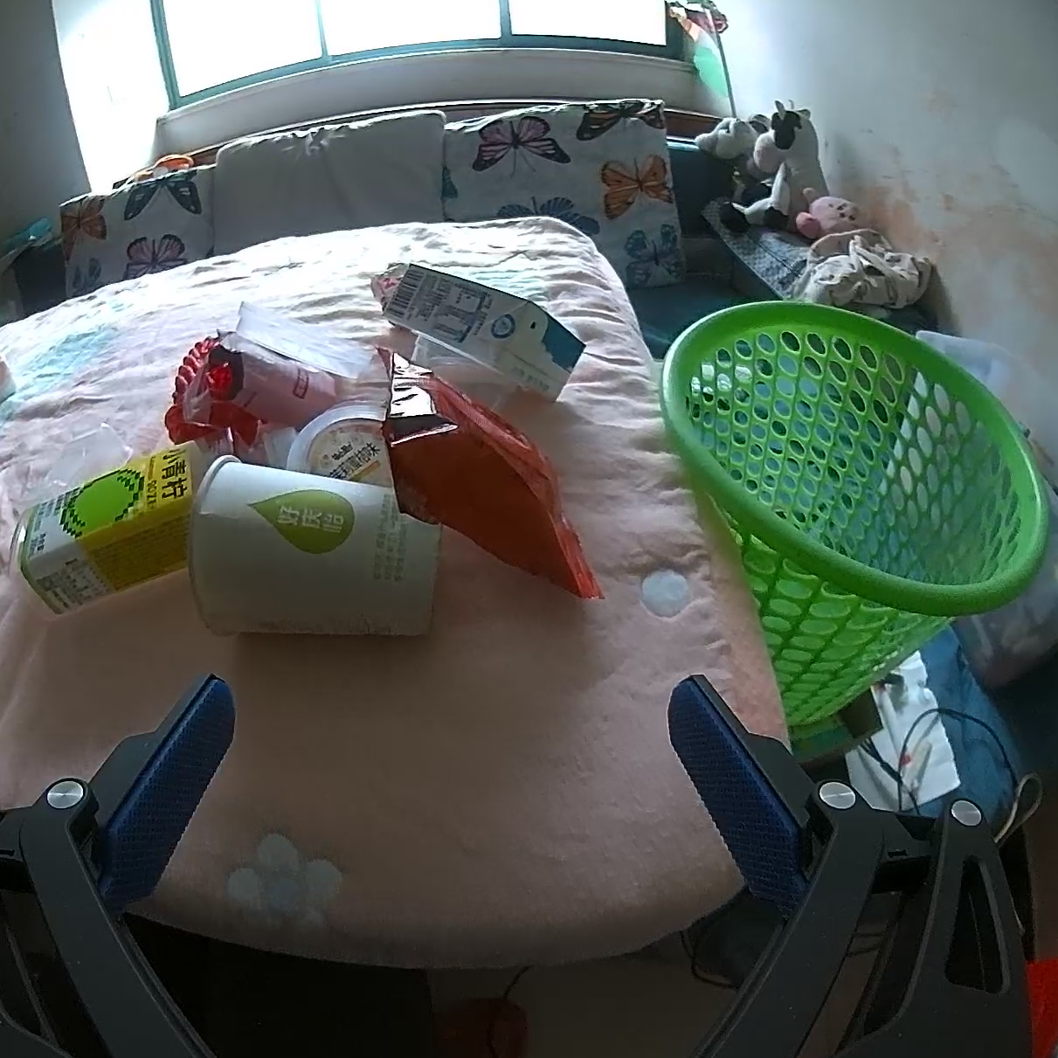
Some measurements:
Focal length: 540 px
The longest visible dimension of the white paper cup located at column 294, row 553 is 0.084 m.
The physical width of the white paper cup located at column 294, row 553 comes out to 0.055 m.
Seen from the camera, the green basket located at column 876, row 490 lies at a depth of 0.357 m.
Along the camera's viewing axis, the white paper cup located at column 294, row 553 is 0.170 m out.
